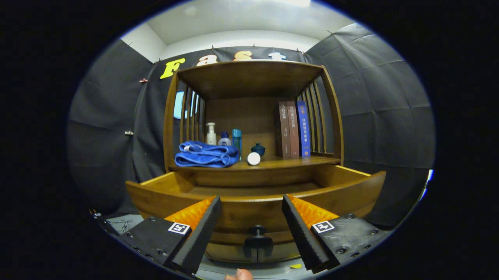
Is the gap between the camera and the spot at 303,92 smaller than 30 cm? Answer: No.
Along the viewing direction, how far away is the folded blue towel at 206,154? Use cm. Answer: 35
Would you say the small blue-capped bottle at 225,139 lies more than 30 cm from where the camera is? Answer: Yes.
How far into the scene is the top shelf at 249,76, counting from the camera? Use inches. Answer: 17
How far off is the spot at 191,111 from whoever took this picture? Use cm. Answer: 52
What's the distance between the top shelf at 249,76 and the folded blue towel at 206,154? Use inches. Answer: 14
